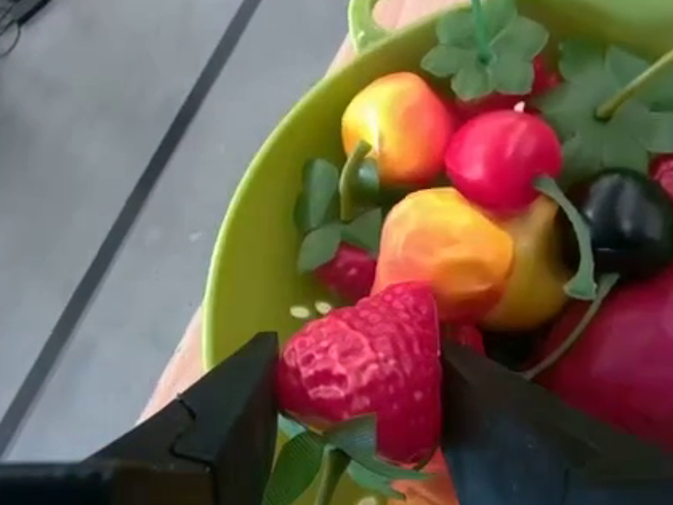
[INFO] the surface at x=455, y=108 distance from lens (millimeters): 134
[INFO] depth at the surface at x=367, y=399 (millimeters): 87
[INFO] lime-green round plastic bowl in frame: Yes
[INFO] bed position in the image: Bed not visible
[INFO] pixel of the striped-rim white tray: No striped-rim white tray in view
